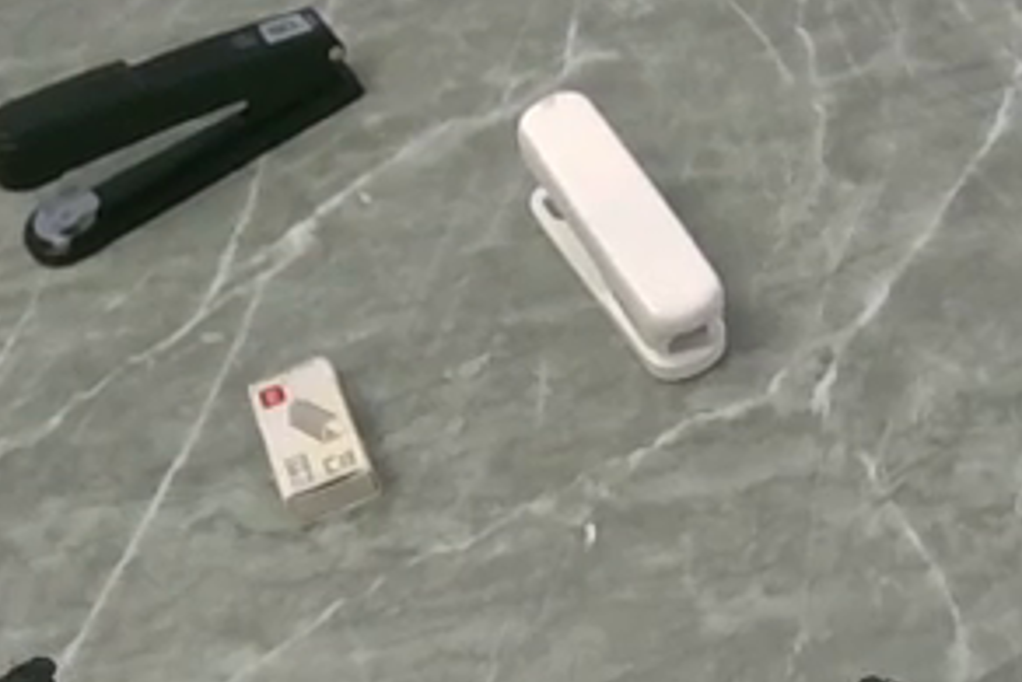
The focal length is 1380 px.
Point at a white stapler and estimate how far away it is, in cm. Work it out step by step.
Location: (617, 225)
Edge pixels: (526, 109), (715, 365)
Size in pixels = √((715 - 526)² + (365 - 109)²) = 318 px
Physical size ≈ 11.1 cm
Depth = focal length · physical size / size in pixels = 1380 · 11.1 / 318 = 48.2 cm
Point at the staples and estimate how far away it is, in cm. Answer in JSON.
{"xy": [313, 435], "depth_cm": 46.8}
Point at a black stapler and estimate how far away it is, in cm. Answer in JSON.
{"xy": [162, 92], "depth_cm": 53.5}
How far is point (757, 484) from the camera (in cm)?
44.3
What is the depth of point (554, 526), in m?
0.450
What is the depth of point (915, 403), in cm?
44.6
